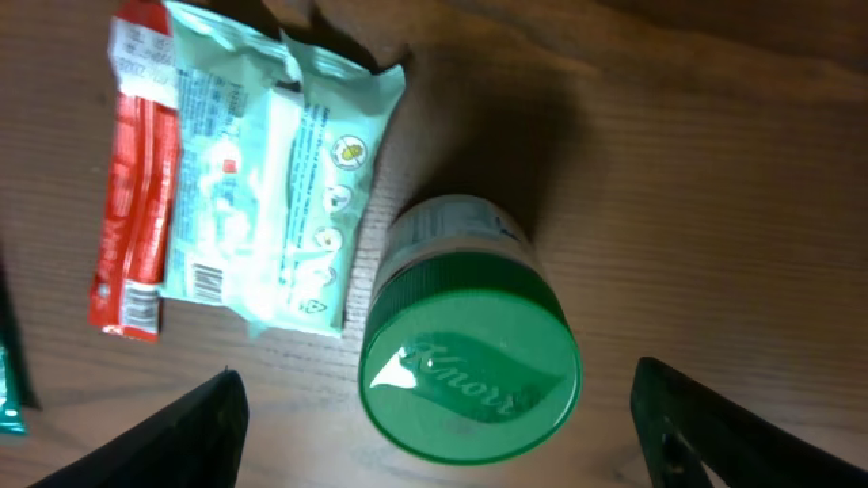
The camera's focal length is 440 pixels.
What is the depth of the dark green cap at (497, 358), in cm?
12.6
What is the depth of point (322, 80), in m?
0.155
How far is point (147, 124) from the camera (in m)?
0.168
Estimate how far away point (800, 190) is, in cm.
19.1
